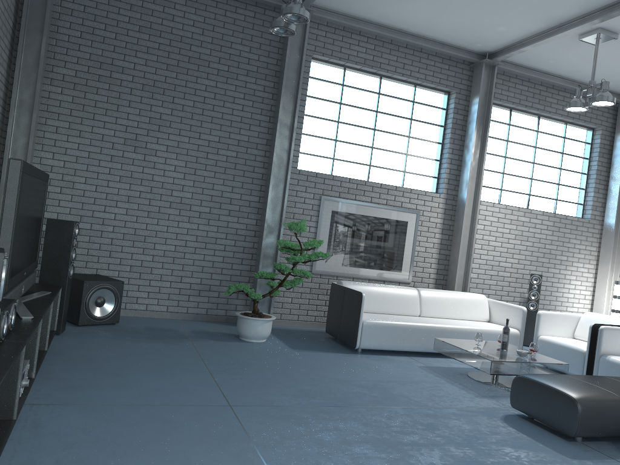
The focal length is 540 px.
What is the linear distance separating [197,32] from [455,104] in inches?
144

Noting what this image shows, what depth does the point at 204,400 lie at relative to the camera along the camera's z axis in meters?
3.63

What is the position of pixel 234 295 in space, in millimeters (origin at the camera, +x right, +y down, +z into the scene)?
(-930, 781, 6628)

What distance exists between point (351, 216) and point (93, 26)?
3786 millimetres

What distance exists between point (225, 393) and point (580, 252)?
6870 mm

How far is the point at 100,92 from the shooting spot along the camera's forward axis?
6.00 metres

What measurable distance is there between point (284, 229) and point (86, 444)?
4.31m

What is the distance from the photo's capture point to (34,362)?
329 centimetres

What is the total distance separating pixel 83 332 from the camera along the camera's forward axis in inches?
201

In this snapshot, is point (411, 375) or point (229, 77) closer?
point (411, 375)

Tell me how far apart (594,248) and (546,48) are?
346 centimetres

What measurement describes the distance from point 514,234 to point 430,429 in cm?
516

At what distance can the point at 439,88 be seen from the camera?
767 centimetres

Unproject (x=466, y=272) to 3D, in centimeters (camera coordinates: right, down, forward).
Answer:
(219, 56, 753)

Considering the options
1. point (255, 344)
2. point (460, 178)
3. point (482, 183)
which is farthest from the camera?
point (482, 183)

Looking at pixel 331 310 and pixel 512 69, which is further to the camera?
pixel 512 69

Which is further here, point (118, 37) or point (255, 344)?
point (118, 37)

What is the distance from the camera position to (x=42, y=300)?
3.83 m

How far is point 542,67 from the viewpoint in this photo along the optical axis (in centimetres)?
770

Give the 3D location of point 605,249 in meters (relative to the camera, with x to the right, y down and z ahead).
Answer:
(4.66, 0.27, 8.48)

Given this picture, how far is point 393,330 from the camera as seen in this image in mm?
5842

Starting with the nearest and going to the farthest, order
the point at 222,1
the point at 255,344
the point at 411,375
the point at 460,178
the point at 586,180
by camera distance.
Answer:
1. the point at 411,375
2. the point at 255,344
3. the point at 222,1
4. the point at 460,178
5. the point at 586,180

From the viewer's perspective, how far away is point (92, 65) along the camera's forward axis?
19.6 ft
